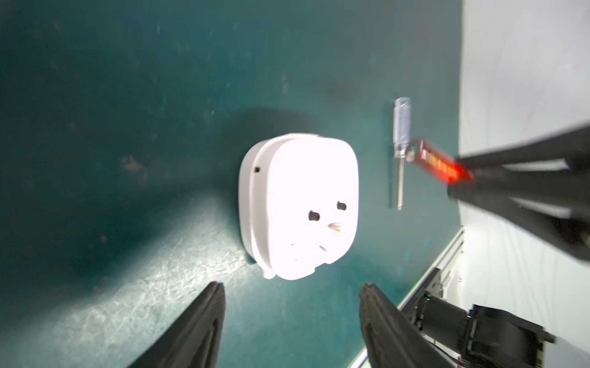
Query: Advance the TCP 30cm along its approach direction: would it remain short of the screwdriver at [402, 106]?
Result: No
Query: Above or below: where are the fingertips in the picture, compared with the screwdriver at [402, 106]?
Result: The fingertips appear below the screwdriver at [402, 106] in the picture.
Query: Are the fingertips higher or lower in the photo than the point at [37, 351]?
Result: The fingertips are higher in the photo.
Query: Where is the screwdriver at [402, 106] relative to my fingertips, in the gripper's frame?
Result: Move 155mm right, 43mm up and 239mm forward.
